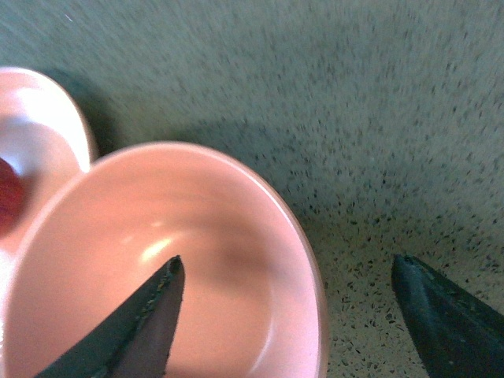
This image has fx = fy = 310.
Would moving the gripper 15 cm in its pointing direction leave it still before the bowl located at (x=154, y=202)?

Nope

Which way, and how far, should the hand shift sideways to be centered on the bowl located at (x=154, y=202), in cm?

left by 6

